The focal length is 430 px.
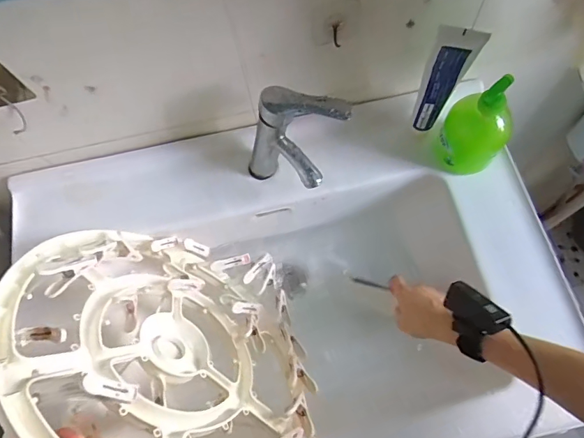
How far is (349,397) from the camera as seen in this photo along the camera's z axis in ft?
2.055

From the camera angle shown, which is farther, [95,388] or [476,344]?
[476,344]

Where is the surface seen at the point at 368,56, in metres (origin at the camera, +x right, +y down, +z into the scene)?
(0.103, -0.221, 0.578)

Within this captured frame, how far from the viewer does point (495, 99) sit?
0.479 metres

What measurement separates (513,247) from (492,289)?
0.069 metres

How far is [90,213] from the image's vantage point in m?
0.668

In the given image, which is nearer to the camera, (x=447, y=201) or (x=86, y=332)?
(x=86, y=332)

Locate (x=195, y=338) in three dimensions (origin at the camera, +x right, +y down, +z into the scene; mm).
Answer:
(-117, 147, 534)

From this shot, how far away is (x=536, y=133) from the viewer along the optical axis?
2.992 feet

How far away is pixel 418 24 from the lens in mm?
506

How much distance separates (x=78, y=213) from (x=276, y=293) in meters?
0.320

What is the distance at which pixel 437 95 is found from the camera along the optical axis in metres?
0.528

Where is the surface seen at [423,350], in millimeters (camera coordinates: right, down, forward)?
(184, 183, 591)

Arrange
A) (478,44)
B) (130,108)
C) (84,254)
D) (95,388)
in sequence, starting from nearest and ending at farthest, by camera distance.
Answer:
(95,388) < (478,44) < (84,254) < (130,108)

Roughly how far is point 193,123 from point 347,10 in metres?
0.260

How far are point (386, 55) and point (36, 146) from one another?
0.492 metres

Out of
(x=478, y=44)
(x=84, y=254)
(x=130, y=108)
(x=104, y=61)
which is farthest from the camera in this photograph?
(x=130, y=108)

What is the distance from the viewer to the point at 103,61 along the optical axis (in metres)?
0.537

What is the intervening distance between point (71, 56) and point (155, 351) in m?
0.365

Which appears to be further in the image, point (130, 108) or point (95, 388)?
point (130, 108)

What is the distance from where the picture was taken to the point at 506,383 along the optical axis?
506 mm

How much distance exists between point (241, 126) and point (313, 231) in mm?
203

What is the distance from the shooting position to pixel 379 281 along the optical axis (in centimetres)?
67.2
